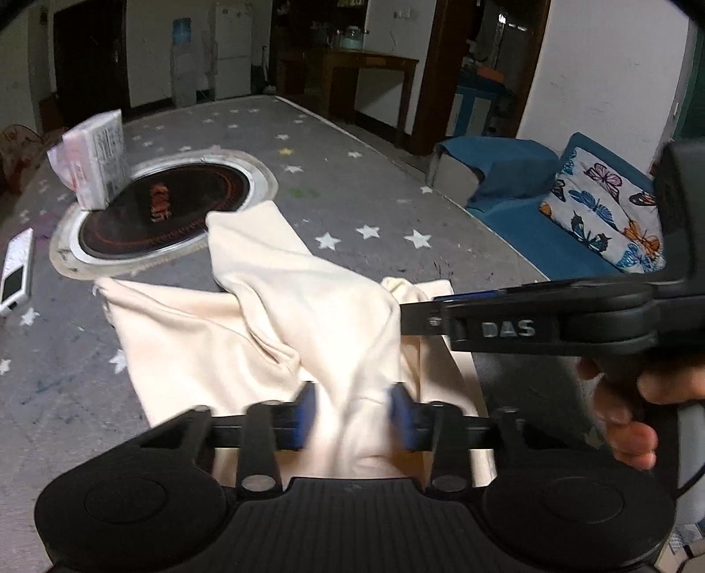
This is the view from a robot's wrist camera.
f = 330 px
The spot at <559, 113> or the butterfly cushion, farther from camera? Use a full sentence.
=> Comparing the butterfly cushion and the spot at <559, 113>, the more distant object is the spot at <559, 113>.
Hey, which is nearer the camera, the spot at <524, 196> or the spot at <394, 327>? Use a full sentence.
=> Between the spot at <524, 196> and the spot at <394, 327>, the lens is nearest to the spot at <394, 327>.
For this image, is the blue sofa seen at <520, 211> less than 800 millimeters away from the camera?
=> No.
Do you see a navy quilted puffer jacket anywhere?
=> No.
